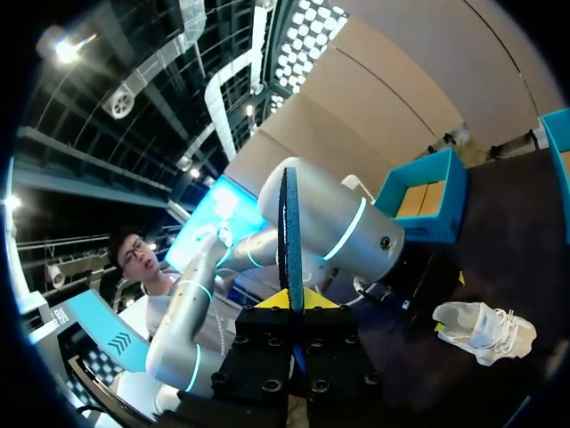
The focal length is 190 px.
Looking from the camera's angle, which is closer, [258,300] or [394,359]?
[394,359]

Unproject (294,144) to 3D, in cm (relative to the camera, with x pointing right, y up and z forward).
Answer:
(-4.1, 86.2, 204.1)

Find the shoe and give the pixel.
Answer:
(482, 326)

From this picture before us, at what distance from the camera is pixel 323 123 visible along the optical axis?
2.095m

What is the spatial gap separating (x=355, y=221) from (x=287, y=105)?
2.271 m

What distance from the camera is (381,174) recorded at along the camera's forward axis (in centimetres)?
229.3

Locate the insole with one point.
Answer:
(289, 223)

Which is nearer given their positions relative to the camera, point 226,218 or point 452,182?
point 452,182

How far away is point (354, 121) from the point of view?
6.923ft

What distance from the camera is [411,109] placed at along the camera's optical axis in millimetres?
1618

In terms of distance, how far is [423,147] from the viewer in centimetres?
193.3

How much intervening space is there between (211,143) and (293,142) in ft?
15.768

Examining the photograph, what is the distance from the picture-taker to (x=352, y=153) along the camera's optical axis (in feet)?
7.164

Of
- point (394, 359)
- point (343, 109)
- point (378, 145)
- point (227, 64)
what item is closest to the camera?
point (394, 359)

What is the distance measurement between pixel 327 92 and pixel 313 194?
2.317m

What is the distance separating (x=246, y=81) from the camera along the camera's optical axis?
4577 mm

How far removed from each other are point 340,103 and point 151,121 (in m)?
4.444

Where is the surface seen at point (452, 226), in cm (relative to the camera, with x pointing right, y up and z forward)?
(46.5, -2.1, 42.2)

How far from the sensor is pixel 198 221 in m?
1.630
